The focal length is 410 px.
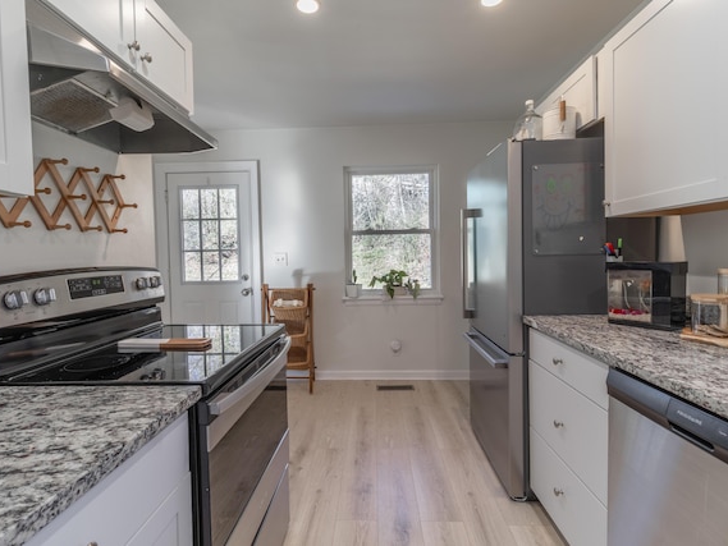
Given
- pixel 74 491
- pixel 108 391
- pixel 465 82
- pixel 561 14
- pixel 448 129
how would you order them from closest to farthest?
pixel 74 491 < pixel 108 391 < pixel 561 14 < pixel 465 82 < pixel 448 129

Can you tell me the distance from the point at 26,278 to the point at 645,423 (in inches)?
65.0

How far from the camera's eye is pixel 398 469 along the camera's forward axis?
6.98 feet

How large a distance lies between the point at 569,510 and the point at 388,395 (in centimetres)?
184

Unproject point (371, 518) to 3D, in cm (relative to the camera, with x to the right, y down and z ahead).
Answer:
(3, 105, 175)

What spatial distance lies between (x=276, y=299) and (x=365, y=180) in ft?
4.36

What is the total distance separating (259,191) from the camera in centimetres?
362

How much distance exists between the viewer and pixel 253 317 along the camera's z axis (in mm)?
3647

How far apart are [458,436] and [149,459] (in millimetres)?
2147

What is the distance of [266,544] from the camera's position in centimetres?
130

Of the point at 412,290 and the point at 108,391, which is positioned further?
the point at 412,290

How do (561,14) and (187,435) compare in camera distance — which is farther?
(561,14)

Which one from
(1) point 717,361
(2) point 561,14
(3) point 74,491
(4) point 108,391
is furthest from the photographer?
(2) point 561,14

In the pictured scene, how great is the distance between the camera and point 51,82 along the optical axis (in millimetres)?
993

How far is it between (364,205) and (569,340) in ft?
8.33

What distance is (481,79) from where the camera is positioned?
8.91 ft

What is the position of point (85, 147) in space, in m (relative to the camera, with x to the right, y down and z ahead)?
(-0.97, -0.44, 1.39)

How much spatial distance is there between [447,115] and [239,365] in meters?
2.94

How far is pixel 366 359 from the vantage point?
367 centimetres

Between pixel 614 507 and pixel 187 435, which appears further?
pixel 614 507

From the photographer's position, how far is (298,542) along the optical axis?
1.60 metres

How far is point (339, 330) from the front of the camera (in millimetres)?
3675

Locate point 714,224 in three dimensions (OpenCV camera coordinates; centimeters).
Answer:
(133, -18, 159)
